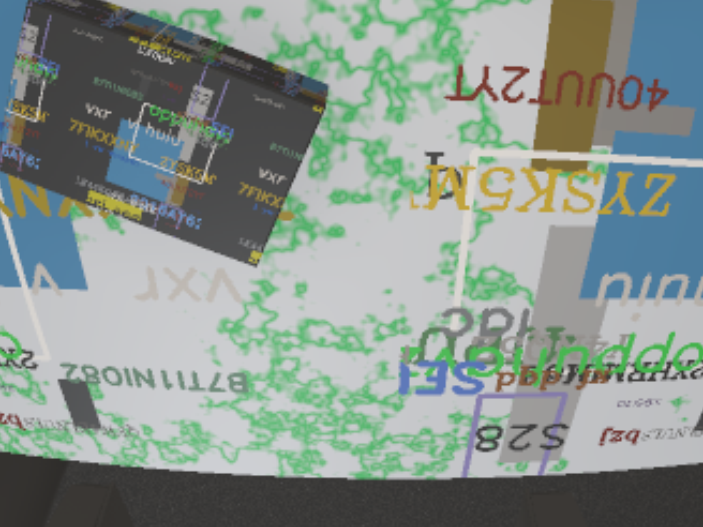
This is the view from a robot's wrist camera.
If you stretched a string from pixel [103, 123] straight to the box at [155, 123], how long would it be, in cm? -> approx 1.6 centimeters
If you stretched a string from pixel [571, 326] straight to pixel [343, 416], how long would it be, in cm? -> approx 10.1 centimeters
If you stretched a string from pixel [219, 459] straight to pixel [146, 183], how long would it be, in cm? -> approx 15.5 centimeters
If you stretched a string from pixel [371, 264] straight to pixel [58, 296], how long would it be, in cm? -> approx 12.3 centimeters
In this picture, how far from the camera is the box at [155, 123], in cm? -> Looks like 18.3 centimeters.
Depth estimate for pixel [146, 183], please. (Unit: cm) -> I'd estimate 19.4 centimeters.
